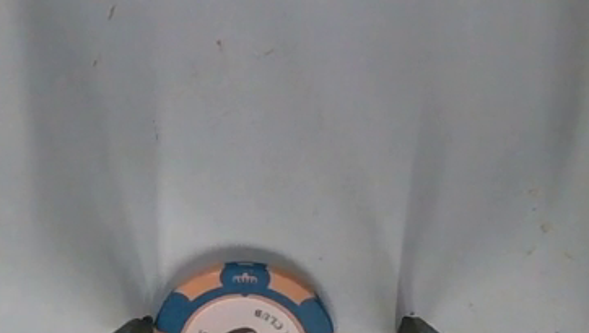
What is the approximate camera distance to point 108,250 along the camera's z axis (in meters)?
0.144

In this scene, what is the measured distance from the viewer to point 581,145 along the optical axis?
0.140m

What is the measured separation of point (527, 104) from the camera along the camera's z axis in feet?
0.453

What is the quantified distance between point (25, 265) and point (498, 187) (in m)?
0.099

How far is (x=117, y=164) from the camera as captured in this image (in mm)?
140

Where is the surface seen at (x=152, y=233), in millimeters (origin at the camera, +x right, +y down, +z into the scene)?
(-29, 14, 143)

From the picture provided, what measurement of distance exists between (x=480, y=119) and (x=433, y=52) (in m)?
0.016

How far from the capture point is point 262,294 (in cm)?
14.5

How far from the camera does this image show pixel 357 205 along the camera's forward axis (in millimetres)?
143

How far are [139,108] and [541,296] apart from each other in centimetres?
9.2

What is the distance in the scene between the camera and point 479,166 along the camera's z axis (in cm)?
14.1

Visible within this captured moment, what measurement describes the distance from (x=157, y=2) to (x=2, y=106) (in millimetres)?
36

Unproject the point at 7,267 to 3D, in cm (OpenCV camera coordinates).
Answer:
(-6.0, 2.1, 14.4)

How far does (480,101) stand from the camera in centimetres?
13.8

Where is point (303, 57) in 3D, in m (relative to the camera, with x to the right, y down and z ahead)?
(0.002, -0.020, 0.135)

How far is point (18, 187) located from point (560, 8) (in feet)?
0.360

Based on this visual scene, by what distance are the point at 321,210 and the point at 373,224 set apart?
1.1cm

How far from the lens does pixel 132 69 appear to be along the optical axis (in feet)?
0.443
